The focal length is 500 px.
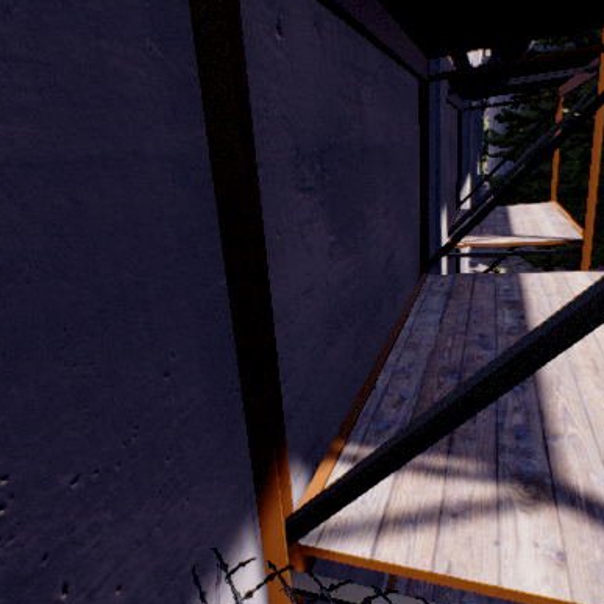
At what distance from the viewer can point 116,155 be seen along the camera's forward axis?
1095 mm

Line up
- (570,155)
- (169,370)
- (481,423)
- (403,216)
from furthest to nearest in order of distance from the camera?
(570,155), (403,216), (481,423), (169,370)

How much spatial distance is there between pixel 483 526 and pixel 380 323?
7.09 feet

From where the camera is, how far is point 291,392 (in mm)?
2121

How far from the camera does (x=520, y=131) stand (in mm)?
15288

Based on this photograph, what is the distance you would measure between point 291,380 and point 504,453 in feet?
3.44

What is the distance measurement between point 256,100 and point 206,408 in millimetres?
1072

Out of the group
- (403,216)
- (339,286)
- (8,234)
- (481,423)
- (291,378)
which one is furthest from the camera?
(403,216)

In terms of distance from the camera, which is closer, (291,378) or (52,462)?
(52,462)

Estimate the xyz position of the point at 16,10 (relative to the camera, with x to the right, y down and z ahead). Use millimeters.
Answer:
(-494, -500, 861)

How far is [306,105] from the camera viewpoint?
227 centimetres

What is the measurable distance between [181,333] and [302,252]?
100cm

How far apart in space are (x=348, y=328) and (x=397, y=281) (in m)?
1.73

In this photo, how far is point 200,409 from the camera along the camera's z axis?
56.1 inches

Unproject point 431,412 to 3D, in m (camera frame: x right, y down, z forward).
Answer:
(0.37, 0.32, 1.44)

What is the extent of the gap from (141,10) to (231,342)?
926 millimetres

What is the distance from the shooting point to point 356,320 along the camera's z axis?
3.20 m

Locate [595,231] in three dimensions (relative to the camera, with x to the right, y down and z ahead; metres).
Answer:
(7.35, -1.71, 13.39)

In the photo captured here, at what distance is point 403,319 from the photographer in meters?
4.25

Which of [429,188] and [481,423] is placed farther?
[429,188]

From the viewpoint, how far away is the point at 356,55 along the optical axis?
309 cm

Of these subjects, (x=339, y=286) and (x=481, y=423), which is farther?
(x=339, y=286)

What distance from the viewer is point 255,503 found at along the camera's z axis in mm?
1783
